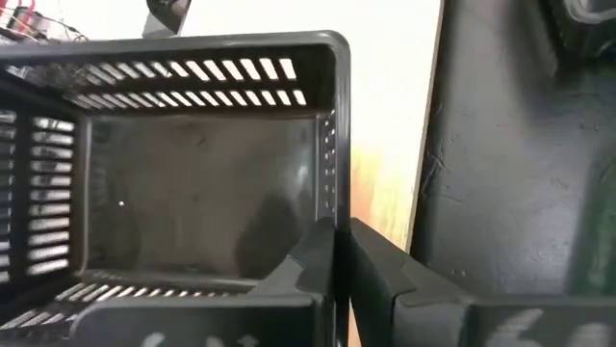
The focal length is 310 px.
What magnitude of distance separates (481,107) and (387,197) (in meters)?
0.083

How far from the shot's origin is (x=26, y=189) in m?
0.148

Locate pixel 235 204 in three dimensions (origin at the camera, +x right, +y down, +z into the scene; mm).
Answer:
(-39, 15, 159)

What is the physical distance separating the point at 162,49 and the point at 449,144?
15.2 cm

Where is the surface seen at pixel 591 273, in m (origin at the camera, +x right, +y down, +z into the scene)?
(0.126, 0.044, 0.138)

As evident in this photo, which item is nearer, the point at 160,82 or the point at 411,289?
the point at 411,289

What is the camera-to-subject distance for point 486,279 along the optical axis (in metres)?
0.156

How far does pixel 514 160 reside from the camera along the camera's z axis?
0.162 meters

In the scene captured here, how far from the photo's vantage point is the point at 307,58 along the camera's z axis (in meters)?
0.110

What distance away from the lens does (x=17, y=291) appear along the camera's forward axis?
143 millimetres

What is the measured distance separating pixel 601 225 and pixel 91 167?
0.258 metres

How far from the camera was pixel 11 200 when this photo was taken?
0.468 ft

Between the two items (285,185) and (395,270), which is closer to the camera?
(395,270)

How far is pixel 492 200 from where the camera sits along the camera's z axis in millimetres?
162

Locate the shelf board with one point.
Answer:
(385, 145)

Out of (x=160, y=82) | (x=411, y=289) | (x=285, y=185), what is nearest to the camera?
(x=411, y=289)

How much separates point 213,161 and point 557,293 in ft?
0.582

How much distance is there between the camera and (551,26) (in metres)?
0.169
